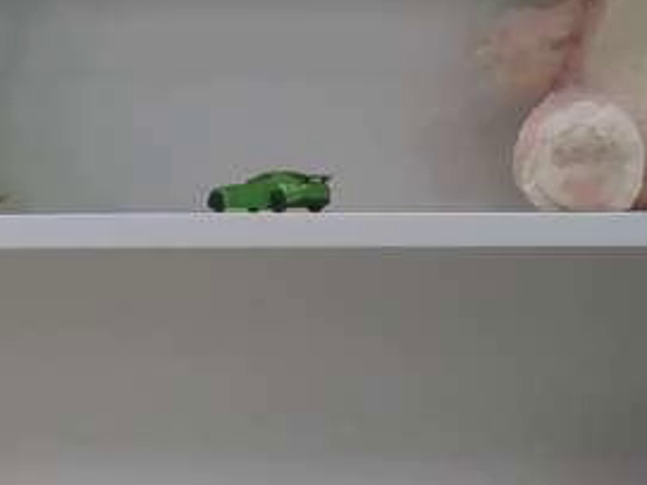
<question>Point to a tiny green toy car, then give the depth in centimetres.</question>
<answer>[268, 192], 56 cm</answer>
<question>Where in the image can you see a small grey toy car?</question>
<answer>This image doesn't seem to have a small grey toy car in it.</answer>
